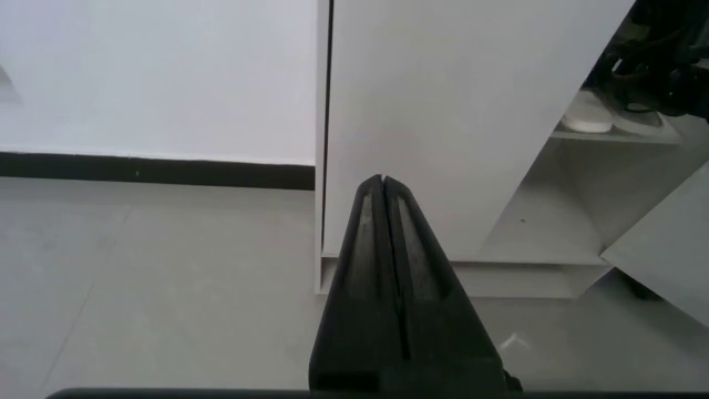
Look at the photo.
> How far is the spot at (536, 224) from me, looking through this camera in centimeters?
53.2 cm
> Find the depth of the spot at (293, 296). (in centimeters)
56.4 cm
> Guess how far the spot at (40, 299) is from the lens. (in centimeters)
52.6 cm
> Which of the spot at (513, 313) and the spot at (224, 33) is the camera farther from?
the spot at (513, 313)
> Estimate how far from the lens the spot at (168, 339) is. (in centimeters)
50.7 cm
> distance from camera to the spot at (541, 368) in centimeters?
54.0 cm
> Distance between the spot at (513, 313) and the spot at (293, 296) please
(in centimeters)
36.3 cm
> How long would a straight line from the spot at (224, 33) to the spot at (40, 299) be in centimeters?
47.3 cm
